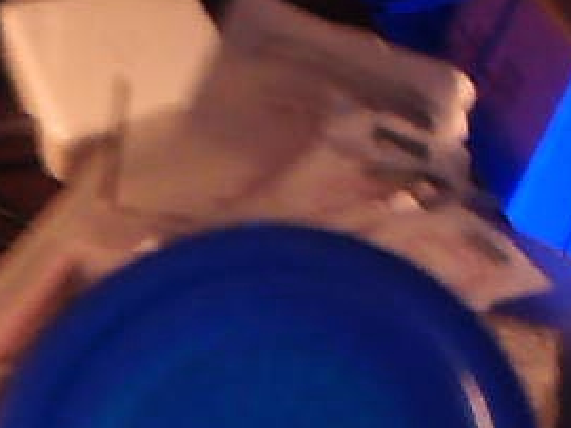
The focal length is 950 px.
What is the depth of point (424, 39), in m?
0.534
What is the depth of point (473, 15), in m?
0.497
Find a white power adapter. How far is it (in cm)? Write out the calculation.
Location: (81, 41)
Edge pixels: (18, 95), (209, 21)
Size in pixels = √((209 − 18)² + (95 − 21)²) = 205 px
Real size ≈ 7.8 cm
Distance = focal length × real size / size in pixels = 950 × 7.8 / 205 = 36.1 cm
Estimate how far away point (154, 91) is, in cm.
34.6
